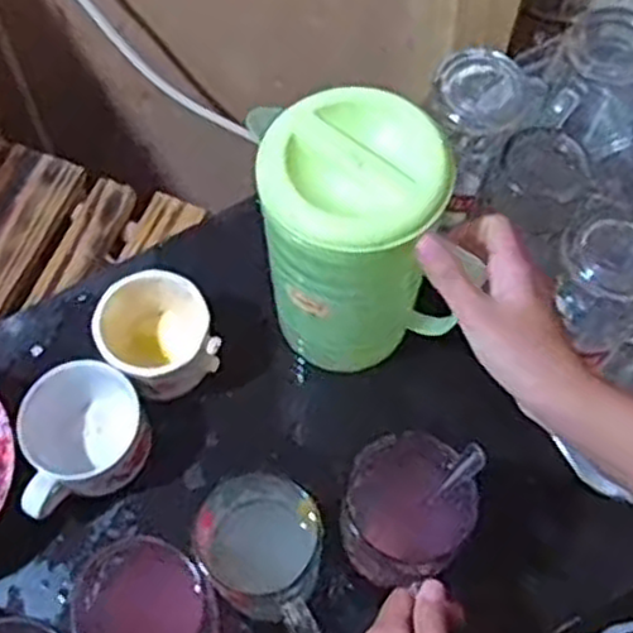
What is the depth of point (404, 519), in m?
0.493
